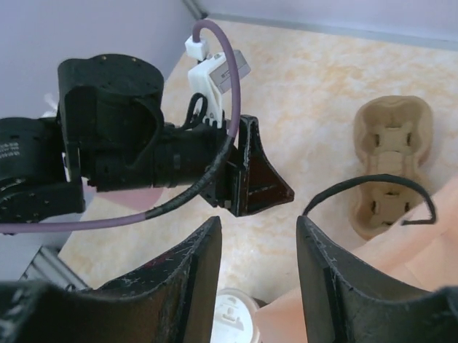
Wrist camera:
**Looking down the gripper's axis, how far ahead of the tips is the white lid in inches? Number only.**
1.1

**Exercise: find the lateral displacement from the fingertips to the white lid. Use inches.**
left 1.5

